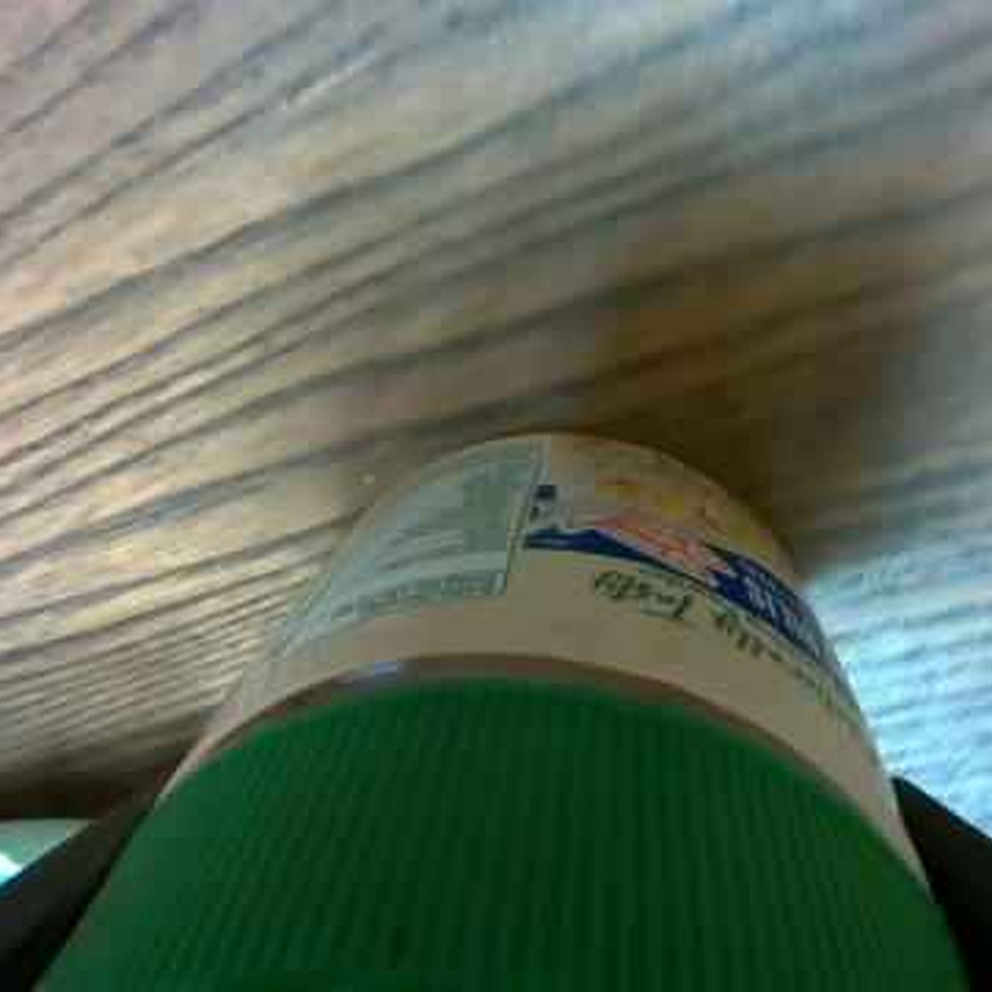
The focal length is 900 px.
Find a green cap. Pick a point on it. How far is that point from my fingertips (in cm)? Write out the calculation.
Where the fingertips would meet: at (541, 820), depth ≈ 9.5 cm
Green cap: at (456, 836), depth ≈ 5.3 cm
Ahead = object depth - fingertip depth = 5.3 - 9.5 = -4.2 cm
Right of the fingertips ≈ -0.5 cm
Down from the fingertips ≈ -1.4 cm
Distance = sqrt(ahead^2 + right^2 + down^2) = sqrt((-4.2)^2 + (-0.5)^2 + (-1.4)^2) = 4.5 cm
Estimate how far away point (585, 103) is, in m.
0.106
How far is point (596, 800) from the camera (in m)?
0.056
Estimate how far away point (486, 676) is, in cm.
6.5
